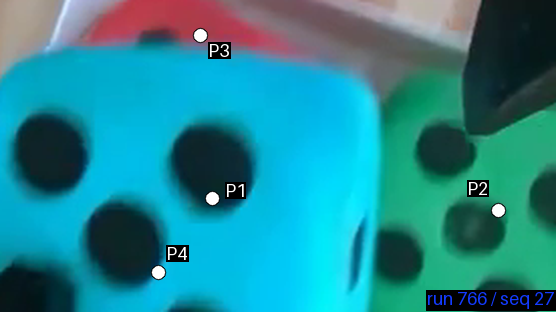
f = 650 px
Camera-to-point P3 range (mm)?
206 millimeters.
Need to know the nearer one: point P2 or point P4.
Point P4.
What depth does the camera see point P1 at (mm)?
127 millimeters.
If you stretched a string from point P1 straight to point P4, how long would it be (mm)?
18 millimeters.
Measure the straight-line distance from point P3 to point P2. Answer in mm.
103 millimeters.
